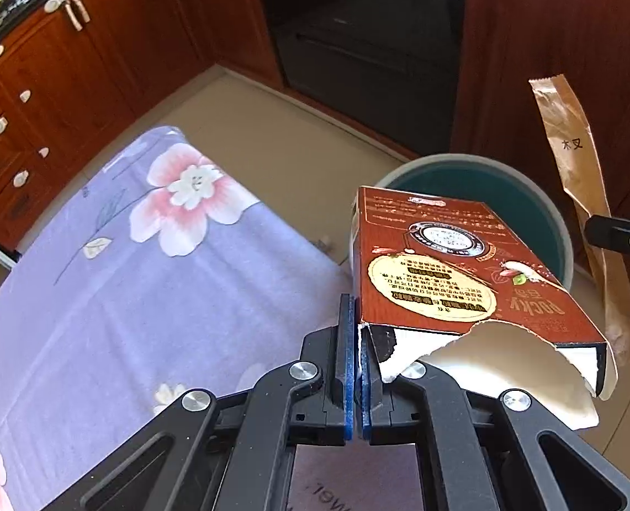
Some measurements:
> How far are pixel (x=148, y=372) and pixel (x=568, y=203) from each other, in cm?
69.5 centimeters
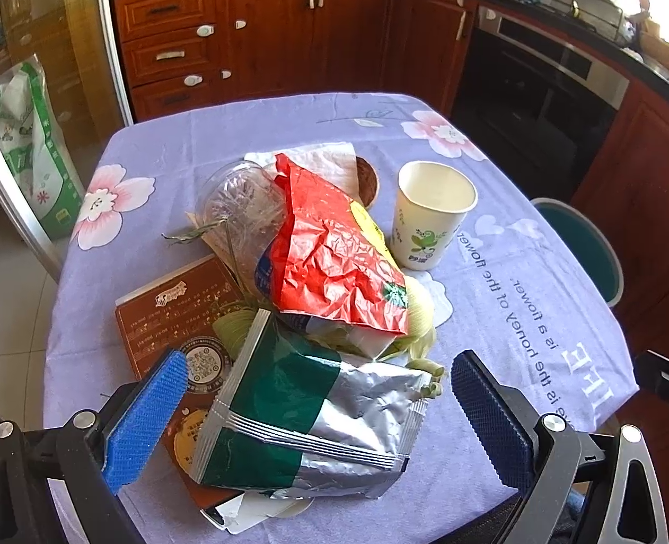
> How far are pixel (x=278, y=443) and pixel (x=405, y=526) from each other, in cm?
11.2 centimeters
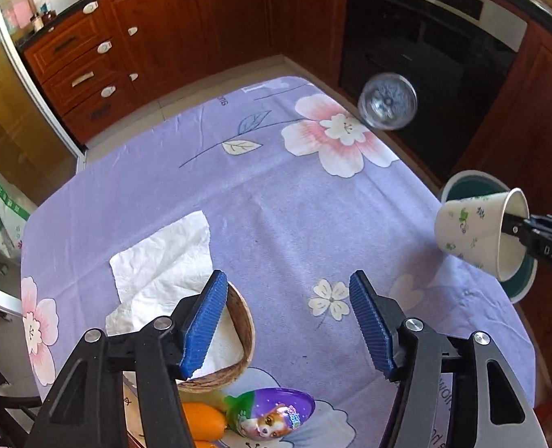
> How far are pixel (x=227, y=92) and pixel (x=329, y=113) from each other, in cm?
102.8 centimeters
